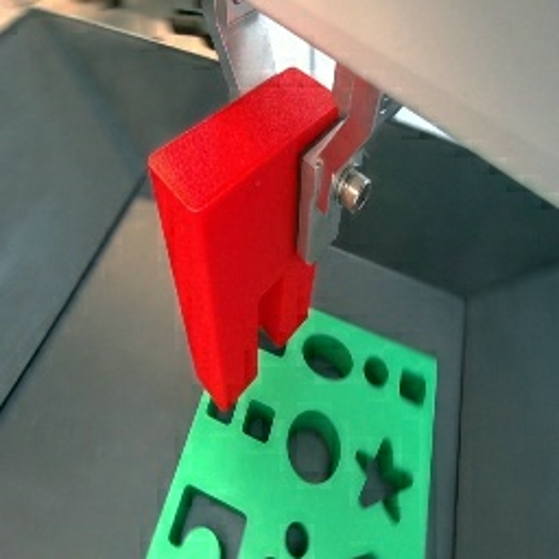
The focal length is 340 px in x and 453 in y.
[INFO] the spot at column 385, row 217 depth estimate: 443mm
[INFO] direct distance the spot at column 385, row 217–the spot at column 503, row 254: 142mm
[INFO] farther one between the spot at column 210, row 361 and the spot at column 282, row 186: the spot at column 210, row 361
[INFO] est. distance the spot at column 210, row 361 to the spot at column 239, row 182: 72mm
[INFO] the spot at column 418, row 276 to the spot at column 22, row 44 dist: 573mm
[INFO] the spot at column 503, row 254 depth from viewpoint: 409mm
